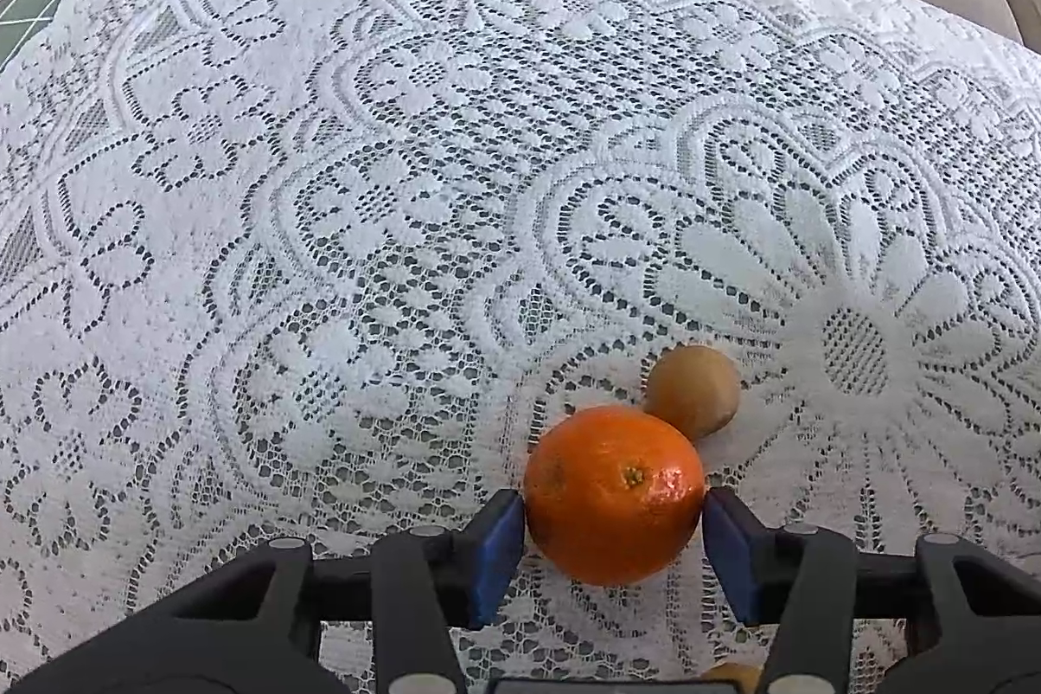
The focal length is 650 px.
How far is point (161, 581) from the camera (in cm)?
14.6
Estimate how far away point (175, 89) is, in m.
0.22
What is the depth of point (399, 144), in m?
0.23
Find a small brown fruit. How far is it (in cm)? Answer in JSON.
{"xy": [694, 388], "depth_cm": 18.1}
